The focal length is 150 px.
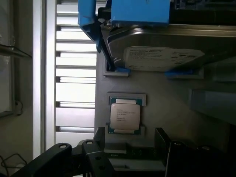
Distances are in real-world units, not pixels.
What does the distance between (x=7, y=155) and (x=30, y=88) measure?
0.554 metres

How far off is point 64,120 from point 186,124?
19.0cm

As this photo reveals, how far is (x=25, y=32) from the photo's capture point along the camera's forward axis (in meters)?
1.010

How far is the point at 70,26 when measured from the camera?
0.225 metres

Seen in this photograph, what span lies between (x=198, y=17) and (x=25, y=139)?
4.318 ft

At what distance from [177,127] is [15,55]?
50.2 cm

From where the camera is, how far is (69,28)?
0.226 meters

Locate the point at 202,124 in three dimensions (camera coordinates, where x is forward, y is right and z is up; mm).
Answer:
(215, 128, -51)

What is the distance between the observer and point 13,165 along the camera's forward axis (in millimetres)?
1104

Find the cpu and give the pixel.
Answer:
[125,117]

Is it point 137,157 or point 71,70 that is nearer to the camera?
point 137,157

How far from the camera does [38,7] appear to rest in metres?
0.222

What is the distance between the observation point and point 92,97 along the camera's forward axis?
0.228 m

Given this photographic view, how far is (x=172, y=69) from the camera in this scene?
0.193 metres

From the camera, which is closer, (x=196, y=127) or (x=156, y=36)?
(x=156, y=36)

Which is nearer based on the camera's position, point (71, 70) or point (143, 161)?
point (143, 161)

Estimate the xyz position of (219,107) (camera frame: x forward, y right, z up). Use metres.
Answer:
(0.149, 0.106, -0.018)

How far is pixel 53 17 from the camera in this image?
0.224 m
